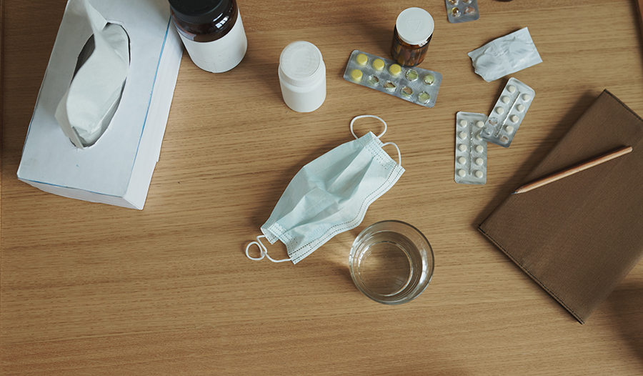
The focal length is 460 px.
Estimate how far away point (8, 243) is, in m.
0.520
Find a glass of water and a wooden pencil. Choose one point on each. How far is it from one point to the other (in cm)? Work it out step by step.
Glass of water: at (391, 262), depth ~ 51.9 cm
Wooden pencil: at (573, 169), depth ~ 51.5 cm
Offset across the image ~ 22.8 cm
Depth offset = 51.9 - 51.5 = 0.4 cm
Straight-line distance = sqrt(offset across the image**2 + depth offset**2) = sqrt(22.8**2 + 0.4**2) = 22.8 cm
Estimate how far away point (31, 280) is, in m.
0.513
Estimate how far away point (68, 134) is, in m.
0.464
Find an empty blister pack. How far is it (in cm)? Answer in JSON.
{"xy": [394, 78], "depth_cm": 54.5}
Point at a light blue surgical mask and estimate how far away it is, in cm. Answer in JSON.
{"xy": [330, 195], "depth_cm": 51.8}
